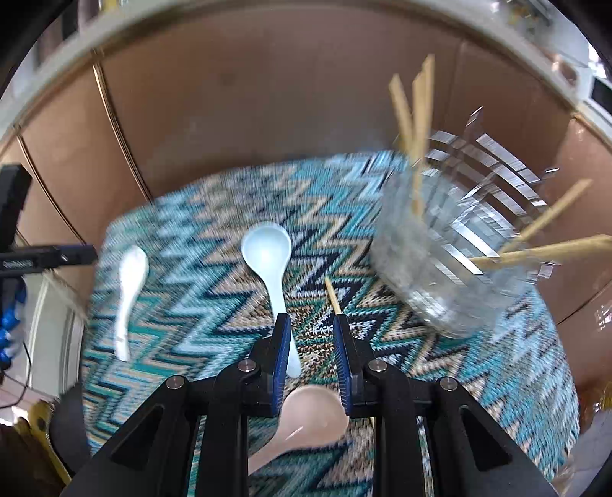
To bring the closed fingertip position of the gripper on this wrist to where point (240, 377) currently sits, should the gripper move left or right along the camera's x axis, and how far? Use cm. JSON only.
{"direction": "left", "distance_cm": 2.6}

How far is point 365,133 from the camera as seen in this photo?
1.166ft

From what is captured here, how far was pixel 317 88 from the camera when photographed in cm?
27.7

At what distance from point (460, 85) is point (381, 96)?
172 mm

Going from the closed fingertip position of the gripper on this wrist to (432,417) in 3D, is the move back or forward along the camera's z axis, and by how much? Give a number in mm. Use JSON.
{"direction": "back", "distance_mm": 68}

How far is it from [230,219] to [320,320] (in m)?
0.174

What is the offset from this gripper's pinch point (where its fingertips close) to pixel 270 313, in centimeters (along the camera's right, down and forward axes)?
(-4.0, 1.4, 8.9)

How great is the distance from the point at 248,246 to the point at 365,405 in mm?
205

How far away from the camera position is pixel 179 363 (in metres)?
0.184

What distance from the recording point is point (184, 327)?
8.12 inches

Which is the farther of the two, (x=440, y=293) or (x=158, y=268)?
(x=158, y=268)

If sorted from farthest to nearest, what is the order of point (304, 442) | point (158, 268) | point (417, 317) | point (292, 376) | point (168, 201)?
point (168, 201) → point (158, 268) → point (417, 317) → point (292, 376) → point (304, 442)

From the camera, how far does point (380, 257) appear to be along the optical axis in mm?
202

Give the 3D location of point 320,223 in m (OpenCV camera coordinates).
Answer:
(0.011, -0.045, 0.286)

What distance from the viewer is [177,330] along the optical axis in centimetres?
20.4

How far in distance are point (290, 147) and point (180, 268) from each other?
252mm

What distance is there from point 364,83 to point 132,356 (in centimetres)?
46.9

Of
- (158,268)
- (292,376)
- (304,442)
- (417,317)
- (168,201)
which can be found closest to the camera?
(304,442)

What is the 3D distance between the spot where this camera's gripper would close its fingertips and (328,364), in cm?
8.4

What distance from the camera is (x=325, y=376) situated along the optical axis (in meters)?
0.185

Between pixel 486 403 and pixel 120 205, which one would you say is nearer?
pixel 486 403

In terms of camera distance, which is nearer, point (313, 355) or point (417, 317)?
point (313, 355)

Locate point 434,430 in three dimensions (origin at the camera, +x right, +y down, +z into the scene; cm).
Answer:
(4.0, 5.5, 5.4)

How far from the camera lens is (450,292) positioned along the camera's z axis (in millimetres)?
151

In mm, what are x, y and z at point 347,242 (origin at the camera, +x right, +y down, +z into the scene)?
(42, -21, 270)

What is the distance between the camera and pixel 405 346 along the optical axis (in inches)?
7.85

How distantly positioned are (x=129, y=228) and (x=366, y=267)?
34.8cm
